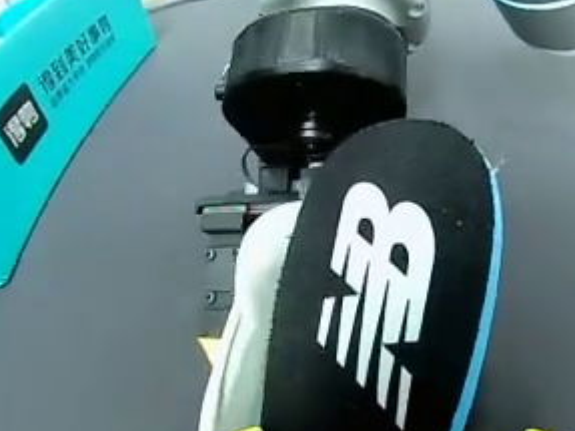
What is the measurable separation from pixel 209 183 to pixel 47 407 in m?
0.20

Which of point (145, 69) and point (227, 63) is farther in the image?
point (145, 69)

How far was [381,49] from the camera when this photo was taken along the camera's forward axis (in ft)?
0.43

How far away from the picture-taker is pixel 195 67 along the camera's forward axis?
478 millimetres

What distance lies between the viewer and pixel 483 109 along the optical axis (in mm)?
327

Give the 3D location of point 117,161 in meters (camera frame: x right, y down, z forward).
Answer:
(-0.166, -0.055, 0.385)

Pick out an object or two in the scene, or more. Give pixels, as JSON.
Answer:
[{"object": "black insole", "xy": [361, 385]}]

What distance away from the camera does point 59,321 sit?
0.28m

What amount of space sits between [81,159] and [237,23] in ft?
0.93

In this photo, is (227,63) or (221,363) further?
(227,63)

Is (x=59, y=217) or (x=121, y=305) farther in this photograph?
(x=59, y=217)

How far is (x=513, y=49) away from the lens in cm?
39.3

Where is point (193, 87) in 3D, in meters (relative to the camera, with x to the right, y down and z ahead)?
(-0.108, -0.140, 0.444)

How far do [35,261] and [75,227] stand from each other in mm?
49

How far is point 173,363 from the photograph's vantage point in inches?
9.23

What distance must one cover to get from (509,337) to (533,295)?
3.2 centimetres

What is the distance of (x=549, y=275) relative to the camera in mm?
214

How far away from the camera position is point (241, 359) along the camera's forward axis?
13.9 cm
